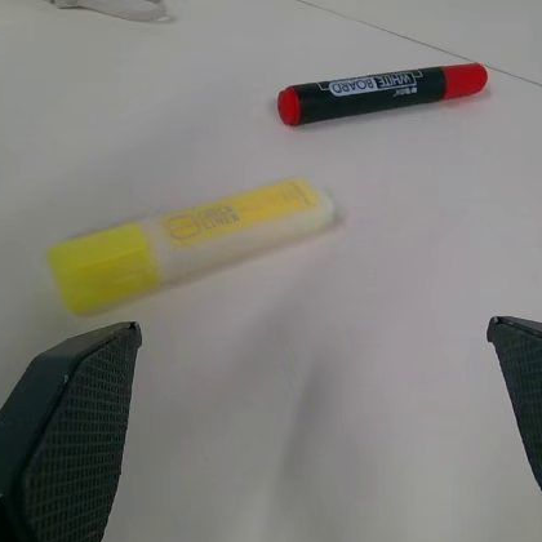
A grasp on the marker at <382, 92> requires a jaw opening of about 2 centimetres.
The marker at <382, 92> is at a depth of 26 centimetres.
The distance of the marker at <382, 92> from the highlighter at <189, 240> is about 14 centimetres.
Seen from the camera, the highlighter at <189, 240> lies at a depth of 18 centimetres.
